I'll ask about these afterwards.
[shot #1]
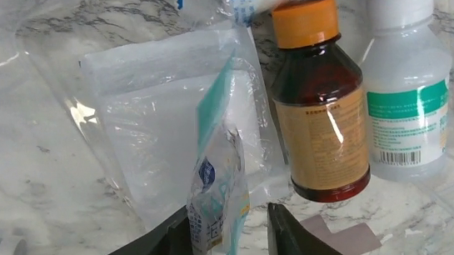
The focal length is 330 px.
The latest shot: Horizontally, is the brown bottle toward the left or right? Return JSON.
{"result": "right"}

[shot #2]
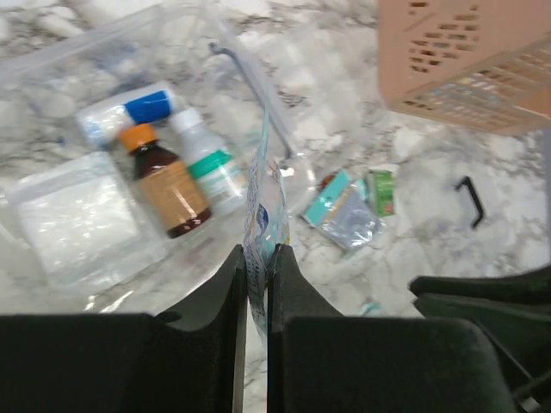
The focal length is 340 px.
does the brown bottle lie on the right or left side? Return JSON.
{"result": "left"}

